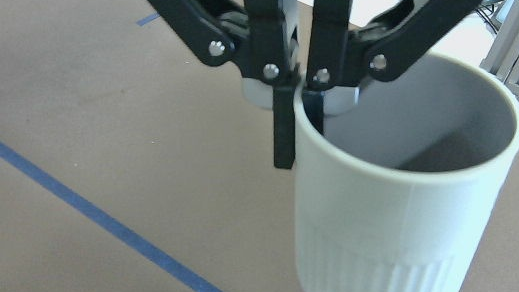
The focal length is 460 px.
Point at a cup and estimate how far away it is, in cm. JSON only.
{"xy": [398, 184], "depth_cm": 12.4}
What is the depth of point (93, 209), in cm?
34.4
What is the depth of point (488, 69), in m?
0.540
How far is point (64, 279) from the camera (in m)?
0.300
